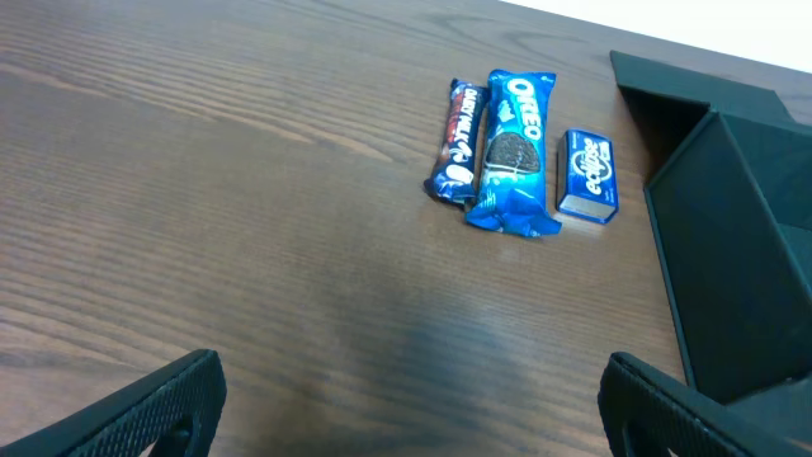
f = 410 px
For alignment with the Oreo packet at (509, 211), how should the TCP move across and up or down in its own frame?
0.064 metres right, then 0.033 metres down.
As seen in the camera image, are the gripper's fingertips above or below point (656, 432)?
Above.
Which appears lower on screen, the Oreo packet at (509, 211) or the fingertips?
The fingertips.
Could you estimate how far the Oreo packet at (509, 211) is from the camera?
Approximately 0.260 metres.
